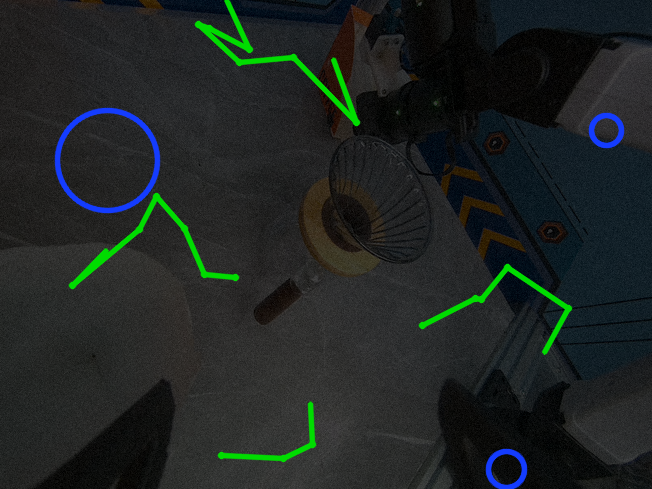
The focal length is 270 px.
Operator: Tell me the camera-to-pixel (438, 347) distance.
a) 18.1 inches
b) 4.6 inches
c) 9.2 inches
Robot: a
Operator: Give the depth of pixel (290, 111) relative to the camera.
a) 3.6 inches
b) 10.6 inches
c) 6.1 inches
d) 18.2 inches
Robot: d
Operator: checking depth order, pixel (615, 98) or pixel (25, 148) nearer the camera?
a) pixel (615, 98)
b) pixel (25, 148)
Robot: a
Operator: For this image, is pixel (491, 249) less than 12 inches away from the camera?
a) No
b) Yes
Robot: a
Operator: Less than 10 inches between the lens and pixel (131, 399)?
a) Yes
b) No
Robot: a
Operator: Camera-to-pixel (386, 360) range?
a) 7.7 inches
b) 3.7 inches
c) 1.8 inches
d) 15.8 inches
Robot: d
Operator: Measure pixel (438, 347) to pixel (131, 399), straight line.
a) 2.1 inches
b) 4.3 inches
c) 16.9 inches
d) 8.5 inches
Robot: c
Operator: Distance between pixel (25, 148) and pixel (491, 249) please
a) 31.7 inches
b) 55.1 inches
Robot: a
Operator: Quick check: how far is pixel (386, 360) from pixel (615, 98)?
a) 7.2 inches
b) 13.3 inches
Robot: b
